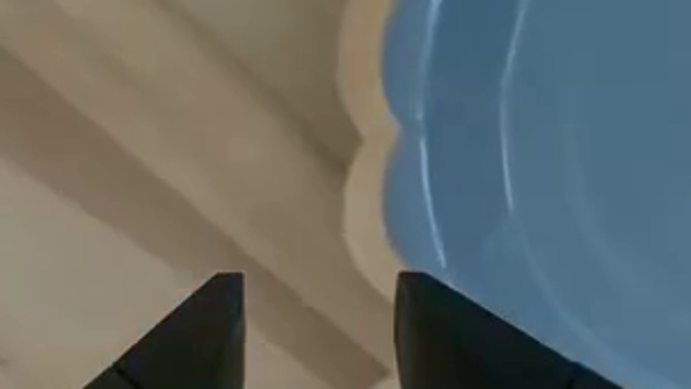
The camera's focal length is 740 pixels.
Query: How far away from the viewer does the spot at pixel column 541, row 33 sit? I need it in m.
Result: 0.148 m
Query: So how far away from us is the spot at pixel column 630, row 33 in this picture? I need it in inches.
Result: 6.0 in
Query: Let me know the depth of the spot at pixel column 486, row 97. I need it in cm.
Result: 15.0 cm
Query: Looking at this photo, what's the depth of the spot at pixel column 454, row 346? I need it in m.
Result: 0.086 m
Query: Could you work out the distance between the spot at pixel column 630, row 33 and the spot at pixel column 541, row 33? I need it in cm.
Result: 1.8 cm
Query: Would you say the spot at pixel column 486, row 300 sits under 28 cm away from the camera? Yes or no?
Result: yes
